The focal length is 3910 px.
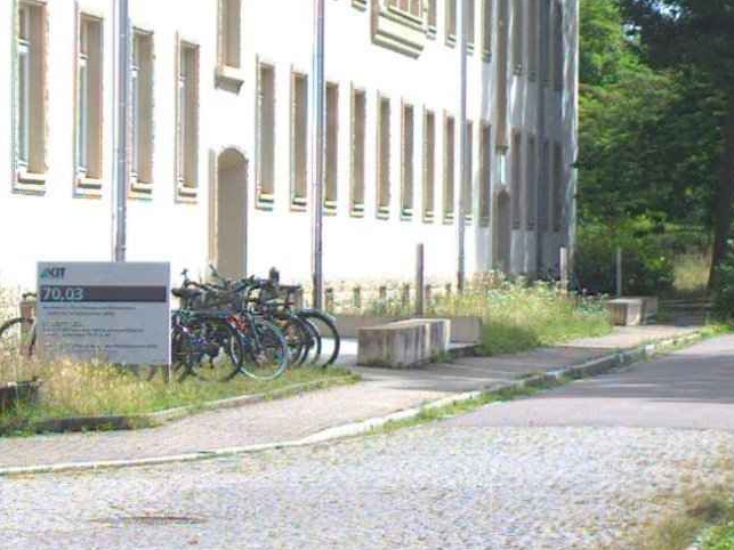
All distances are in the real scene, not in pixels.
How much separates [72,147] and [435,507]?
69.7ft

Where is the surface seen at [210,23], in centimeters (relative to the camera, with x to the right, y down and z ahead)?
(-204, -325, 5097)

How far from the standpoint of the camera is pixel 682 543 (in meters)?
19.5

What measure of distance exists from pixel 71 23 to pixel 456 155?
30.7 meters

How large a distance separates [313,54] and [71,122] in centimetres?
1529

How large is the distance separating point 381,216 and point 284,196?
30.1 ft

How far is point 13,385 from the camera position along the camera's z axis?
113 feet

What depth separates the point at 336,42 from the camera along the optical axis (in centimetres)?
6063

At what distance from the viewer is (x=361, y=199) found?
63011 mm

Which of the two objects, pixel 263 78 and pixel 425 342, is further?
pixel 263 78

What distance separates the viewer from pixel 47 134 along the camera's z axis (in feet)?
139

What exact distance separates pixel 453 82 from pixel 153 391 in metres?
40.5

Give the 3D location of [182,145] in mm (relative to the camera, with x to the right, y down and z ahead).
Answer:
(-2345, -1634, 49475)

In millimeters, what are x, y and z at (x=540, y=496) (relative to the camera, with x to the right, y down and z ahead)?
(1066, 1354, 24082)

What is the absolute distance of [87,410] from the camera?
110 feet

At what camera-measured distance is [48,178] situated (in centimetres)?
4247

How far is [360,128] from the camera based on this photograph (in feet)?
203

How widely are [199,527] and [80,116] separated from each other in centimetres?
2274

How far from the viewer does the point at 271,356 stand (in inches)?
1596
